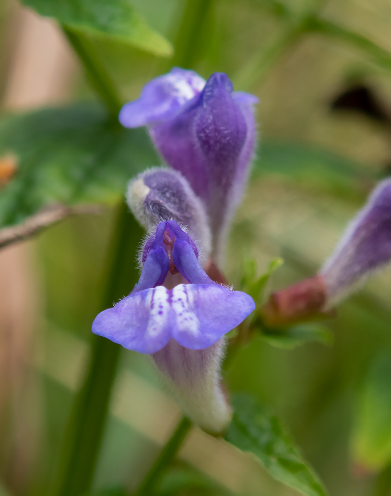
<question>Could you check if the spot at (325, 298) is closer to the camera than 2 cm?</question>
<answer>no</answer>
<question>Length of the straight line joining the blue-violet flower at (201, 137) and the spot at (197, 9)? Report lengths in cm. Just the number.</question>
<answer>1.3</answer>
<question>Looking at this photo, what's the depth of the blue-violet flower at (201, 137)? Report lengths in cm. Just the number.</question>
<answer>4.7</answer>
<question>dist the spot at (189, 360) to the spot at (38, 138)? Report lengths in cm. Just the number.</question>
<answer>2.3</answer>
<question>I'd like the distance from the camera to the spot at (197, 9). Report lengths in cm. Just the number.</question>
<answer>5.6</answer>
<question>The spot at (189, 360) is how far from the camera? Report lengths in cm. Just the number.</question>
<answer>4.2</answer>
